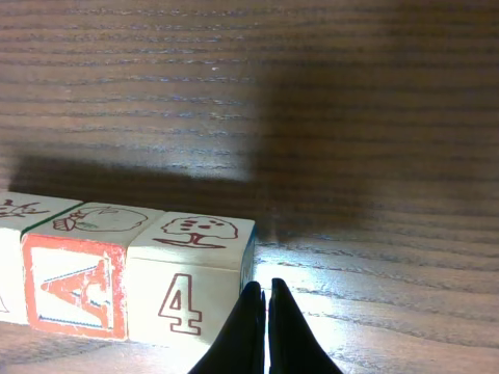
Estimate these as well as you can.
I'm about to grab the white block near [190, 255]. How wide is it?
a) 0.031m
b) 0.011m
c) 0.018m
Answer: a
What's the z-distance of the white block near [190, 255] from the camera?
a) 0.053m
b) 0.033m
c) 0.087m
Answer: c
